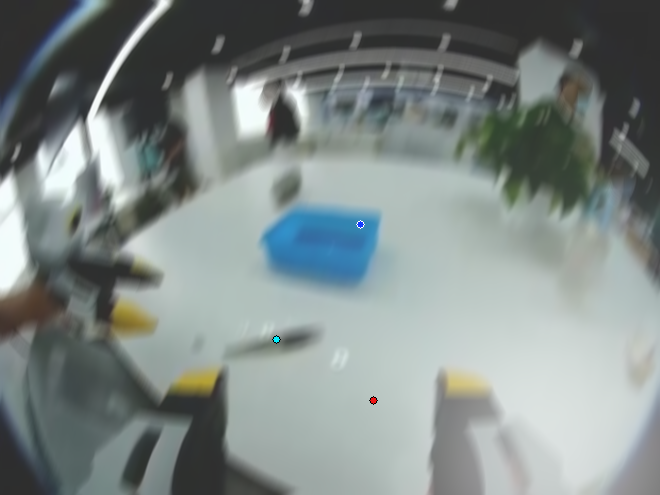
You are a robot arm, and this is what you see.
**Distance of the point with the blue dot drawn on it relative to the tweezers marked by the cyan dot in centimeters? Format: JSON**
{"value_cm": 24.1}

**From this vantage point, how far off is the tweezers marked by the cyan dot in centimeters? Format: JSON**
{"value_cm": 24.6}

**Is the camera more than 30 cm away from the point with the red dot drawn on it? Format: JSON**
{"value": false}

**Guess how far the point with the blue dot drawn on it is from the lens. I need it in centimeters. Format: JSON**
{"value_cm": 39.5}

